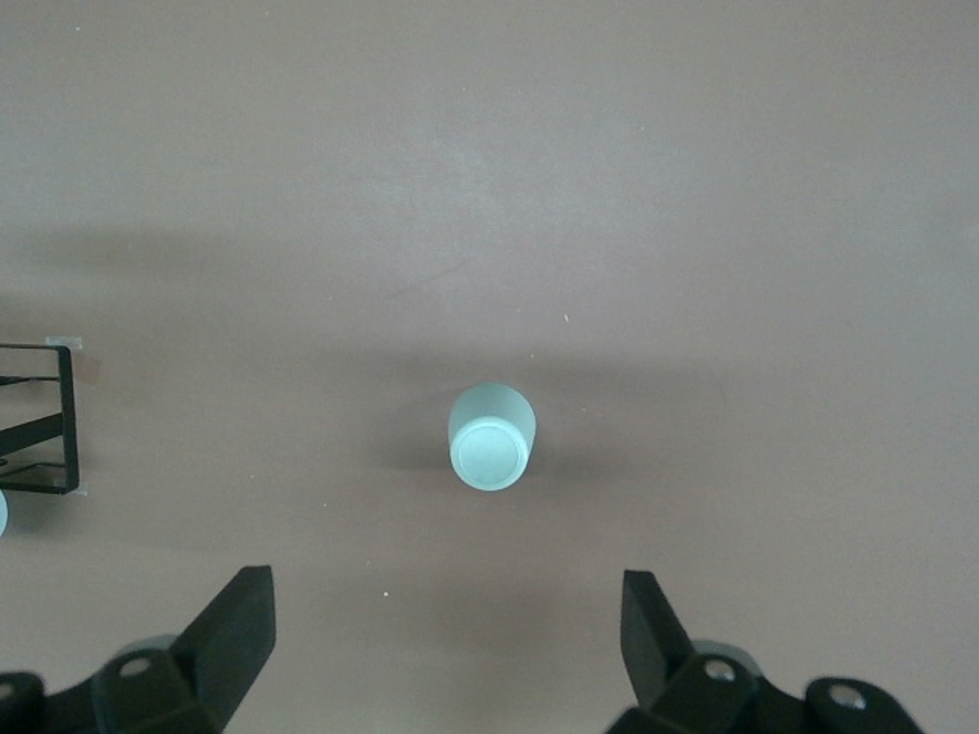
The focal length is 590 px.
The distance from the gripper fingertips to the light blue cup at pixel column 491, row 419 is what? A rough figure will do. roughly 0.27 meters
